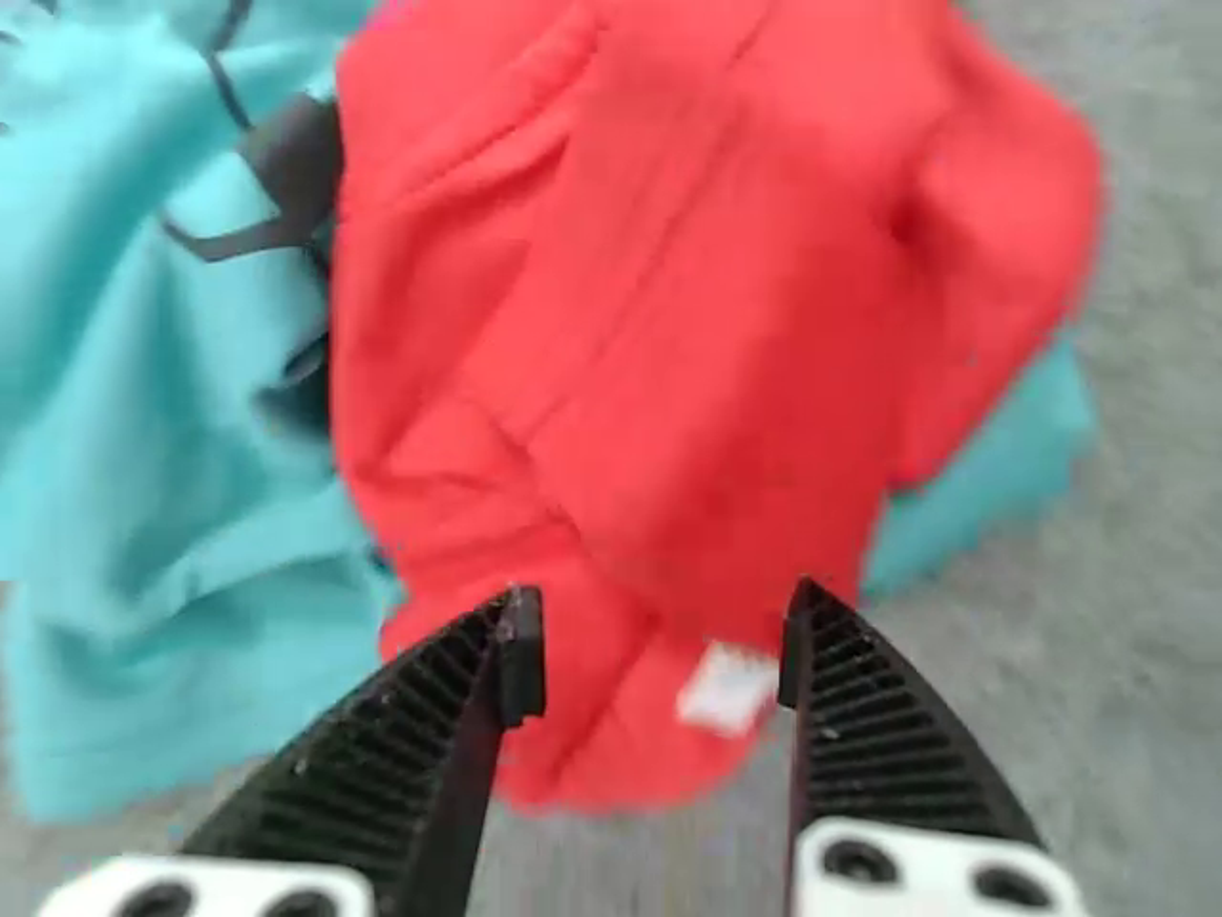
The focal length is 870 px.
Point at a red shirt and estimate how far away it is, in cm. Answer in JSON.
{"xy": [667, 285], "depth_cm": 12.4}
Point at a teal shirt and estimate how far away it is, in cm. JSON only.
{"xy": [136, 383], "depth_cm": 14.4}
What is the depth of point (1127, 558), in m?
0.18
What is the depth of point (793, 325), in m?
0.12
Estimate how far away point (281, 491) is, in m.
0.16
